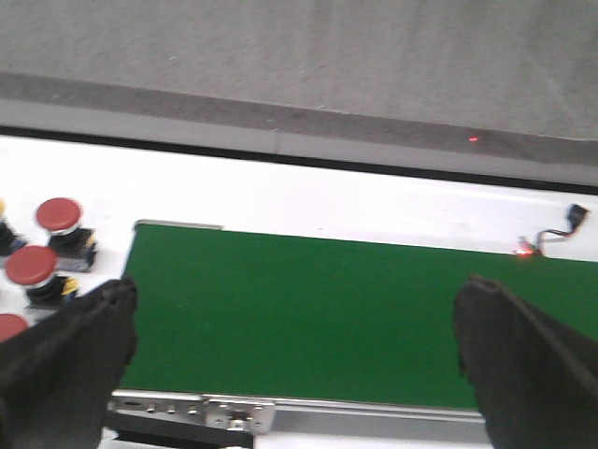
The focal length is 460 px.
Query: Tell me the distance between the point at (565, 261) and the green belt @ (308, 318). No need to be exact. Write numbers in words.
Result: ten inches
Query: Which of the two, the point at (565, 261) or the green belt @ (308, 318), is further from the camera?
Result: the point at (565, 261)
Query: I need the depth offset of the point at (327, 176) relative to the point at (159, 317), please. No need to be exact. Write numbers in words.
Result: nine inches
Query: For my depth test, please say which of the point at (311, 227) and the point at (252, 372) is the farther object.
Result: the point at (311, 227)
Query: Estimate depth: the point at (506, 165). No need to be exact. Write numbers in words.
Result: twenty-four inches
Query: What depth does the camera see the point at (29, 329) at? No need to be exact. Write numbers in words.
Result: three inches
